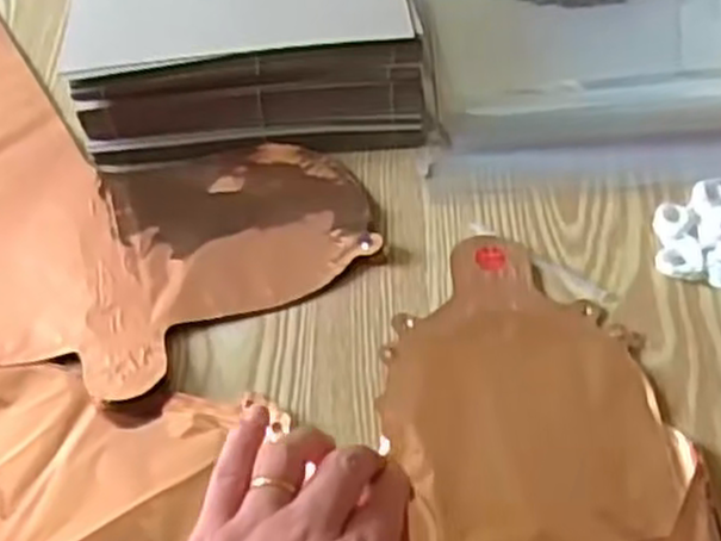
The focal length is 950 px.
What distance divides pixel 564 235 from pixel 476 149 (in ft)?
0.27

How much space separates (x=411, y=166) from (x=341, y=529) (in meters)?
0.26

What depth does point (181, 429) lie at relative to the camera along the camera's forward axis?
43.8 cm

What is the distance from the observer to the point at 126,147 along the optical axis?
1.839 feet

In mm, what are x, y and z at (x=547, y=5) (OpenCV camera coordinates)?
(123, -175, 637)

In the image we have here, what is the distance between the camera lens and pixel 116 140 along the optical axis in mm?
557

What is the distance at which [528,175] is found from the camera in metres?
0.55

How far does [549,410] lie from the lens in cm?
43.7

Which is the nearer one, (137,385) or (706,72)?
(137,385)

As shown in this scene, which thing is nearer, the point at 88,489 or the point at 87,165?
the point at 88,489

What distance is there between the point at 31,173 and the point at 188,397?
19.4 cm

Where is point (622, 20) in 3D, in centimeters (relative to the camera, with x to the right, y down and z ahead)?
(16.8, -16.1, 62.3)

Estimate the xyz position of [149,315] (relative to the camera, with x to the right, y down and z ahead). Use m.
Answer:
(-0.107, 0.023, 0.478)

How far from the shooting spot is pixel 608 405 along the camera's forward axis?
17.11 inches

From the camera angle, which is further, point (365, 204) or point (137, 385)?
point (365, 204)

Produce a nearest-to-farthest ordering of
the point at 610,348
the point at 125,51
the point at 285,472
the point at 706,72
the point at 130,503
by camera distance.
the point at 285,472 < the point at 130,503 < the point at 610,348 < the point at 125,51 < the point at 706,72

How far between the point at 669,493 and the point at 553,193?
191mm

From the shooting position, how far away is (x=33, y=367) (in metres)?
0.46

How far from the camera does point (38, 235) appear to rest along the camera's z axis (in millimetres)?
522

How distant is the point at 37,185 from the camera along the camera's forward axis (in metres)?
0.55

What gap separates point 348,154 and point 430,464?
0.21 metres

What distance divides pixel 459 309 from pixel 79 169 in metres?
0.24

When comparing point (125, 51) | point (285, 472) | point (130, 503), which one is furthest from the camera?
point (125, 51)
